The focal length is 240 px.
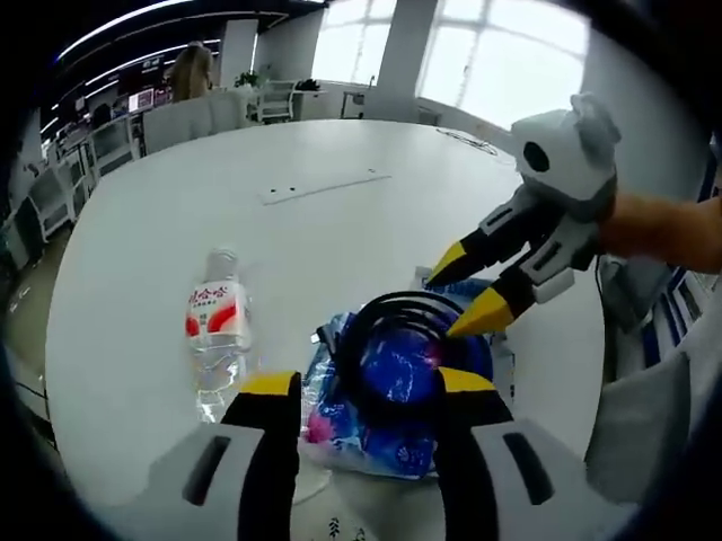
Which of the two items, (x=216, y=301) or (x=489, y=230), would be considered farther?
(x=489, y=230)

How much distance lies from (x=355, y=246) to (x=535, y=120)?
0.243 metres

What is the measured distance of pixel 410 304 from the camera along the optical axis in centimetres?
18.5

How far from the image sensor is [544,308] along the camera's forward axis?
28.4cm

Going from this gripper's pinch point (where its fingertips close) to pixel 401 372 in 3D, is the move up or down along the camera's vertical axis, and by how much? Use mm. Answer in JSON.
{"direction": "down", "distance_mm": 31}

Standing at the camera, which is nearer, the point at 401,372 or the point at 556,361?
the point at 401,372

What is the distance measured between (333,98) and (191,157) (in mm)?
3183

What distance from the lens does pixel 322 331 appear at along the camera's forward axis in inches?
6.76

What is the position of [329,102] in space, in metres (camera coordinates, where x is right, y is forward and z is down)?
(-0.540, 2.777, -2.382)

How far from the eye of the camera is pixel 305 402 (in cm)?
15.7

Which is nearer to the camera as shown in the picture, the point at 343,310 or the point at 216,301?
the point at 216,301

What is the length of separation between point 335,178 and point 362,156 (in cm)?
17.9

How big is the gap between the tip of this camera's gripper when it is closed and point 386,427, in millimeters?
67

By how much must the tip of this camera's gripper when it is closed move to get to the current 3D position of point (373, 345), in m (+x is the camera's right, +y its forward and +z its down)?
(0.007, 0.055, 0.010)

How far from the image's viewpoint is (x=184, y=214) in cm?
28.7

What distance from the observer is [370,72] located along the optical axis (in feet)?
8.307

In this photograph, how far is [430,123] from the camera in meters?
2.116

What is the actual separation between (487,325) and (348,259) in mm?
180

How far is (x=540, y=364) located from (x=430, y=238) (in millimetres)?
239

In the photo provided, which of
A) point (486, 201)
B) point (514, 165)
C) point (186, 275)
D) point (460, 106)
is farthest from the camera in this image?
point (460, 106)

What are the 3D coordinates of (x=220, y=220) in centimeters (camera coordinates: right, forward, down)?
(-21.2, 29.1, -6.9)

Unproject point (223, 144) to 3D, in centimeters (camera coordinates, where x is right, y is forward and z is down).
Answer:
(-41.9, 53.3, -36.0)

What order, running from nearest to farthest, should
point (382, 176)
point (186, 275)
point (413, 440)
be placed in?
1. point (413, 440)
2. point (186, 275)
3. point (382, 176)

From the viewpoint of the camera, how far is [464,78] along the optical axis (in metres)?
1.779

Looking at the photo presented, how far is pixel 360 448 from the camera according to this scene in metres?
0.106

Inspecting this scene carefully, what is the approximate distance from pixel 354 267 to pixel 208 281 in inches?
6.32

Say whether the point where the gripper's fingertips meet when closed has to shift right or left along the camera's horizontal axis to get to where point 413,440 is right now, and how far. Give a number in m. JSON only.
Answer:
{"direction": "right", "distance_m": 0.035}
